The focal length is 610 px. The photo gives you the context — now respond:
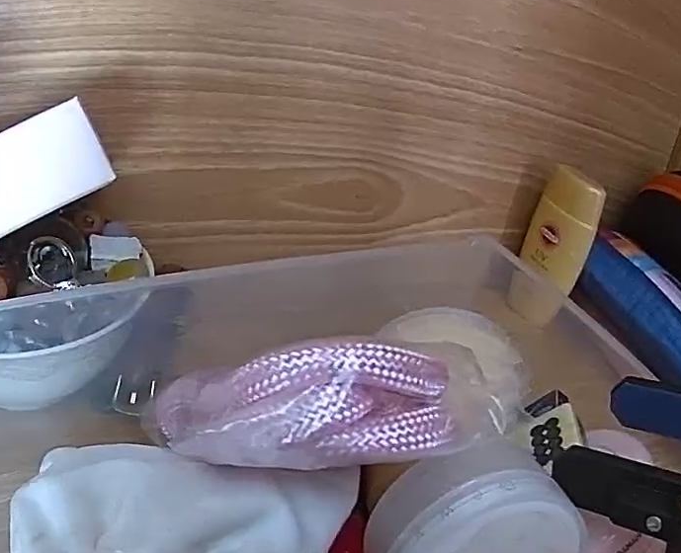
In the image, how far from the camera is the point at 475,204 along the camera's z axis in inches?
15.15

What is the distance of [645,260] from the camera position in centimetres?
37.1

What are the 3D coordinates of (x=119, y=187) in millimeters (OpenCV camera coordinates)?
(-101, -45, 274)

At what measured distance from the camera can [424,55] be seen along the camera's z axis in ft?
1.038

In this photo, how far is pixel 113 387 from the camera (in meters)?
0.214

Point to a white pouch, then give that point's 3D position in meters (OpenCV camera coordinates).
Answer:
(175, 531), at (-0.034, 0.055, 0.119)

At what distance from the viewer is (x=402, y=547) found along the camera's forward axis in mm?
148

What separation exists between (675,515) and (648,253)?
0.298 meters

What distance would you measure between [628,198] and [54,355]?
0.430 metres

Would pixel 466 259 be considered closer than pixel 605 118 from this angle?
Yes

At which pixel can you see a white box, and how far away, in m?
(17, 176), 0.182 m

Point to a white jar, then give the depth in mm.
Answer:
(471, 541), 144 mm

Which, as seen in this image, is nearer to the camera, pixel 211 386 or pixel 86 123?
pixel 211 386

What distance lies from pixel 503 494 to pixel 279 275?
109 millimetres

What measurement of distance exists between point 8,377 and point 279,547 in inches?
4.54

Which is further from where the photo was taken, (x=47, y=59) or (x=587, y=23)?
(x=587, y=23)

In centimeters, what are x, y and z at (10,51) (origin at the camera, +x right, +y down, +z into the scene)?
(-13.0, -10.4, 22.1)

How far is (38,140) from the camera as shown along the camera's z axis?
182 mm

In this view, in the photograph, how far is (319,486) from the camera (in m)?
0.155

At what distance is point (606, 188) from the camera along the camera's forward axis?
431mm
